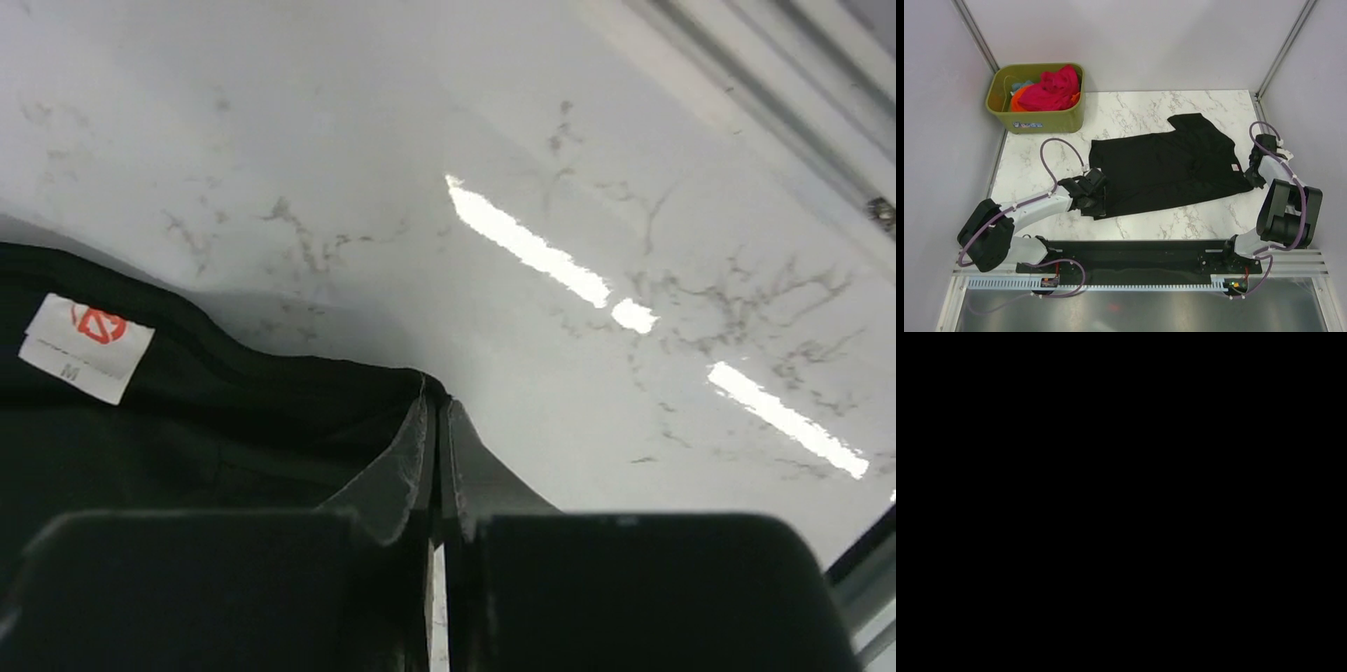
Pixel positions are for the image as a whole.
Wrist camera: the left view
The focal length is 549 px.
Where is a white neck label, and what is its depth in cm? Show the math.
Position in the image: (84, 344)
Edges: (33, 318), (134, 369)
Size in the image = √((134 - 33)² + (369 - 318)²) = 113 px
Real size ≈ 3.0 cm
Distance from the camera = focal length × real size / size in the image = 549 × 3.0 / 113 = 14.6 cm
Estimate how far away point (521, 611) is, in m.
0.030
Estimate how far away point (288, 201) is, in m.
0.154
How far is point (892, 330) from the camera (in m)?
0.188
